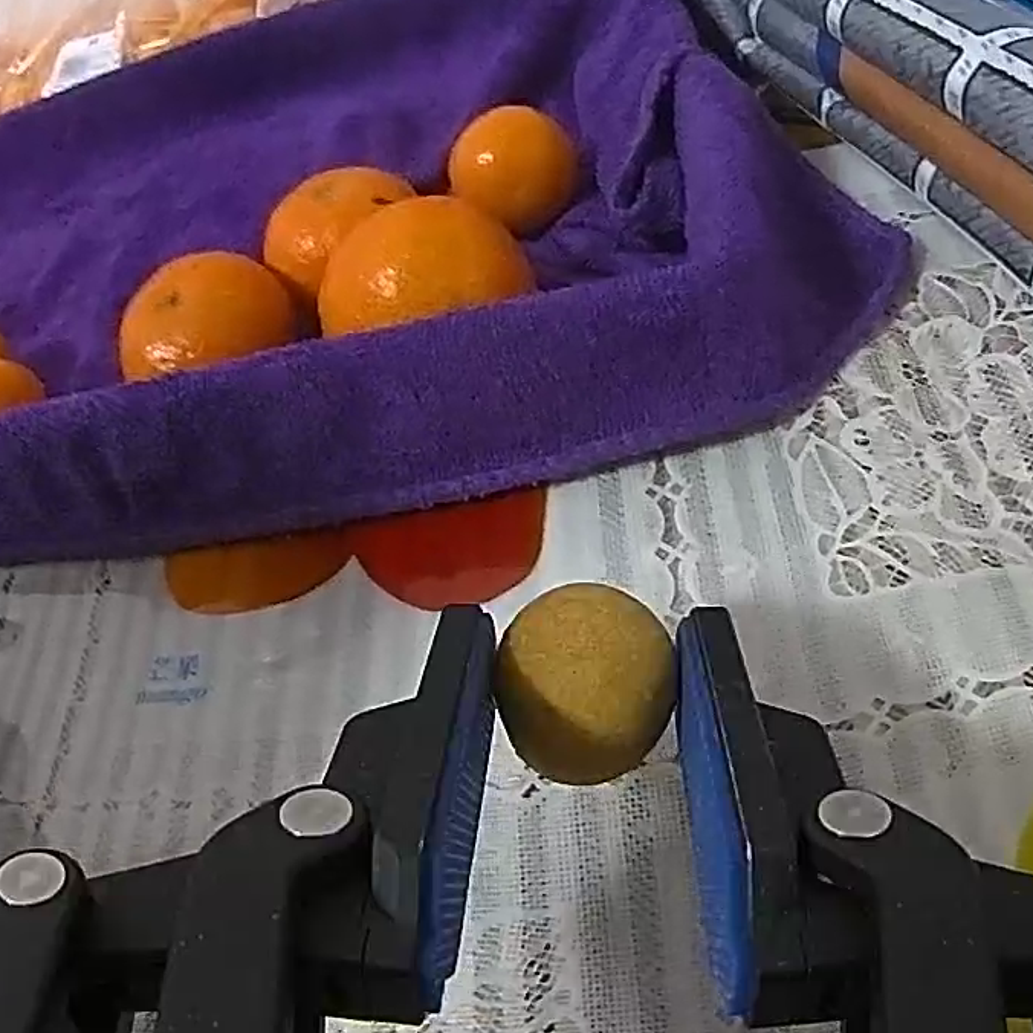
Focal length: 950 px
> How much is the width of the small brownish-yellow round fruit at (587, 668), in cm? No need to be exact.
Somewhere near 2 centimeters.
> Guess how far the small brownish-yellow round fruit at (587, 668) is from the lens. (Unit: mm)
It's about 104 millimeters away.
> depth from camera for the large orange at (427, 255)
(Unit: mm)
172 millimeters, roughly.
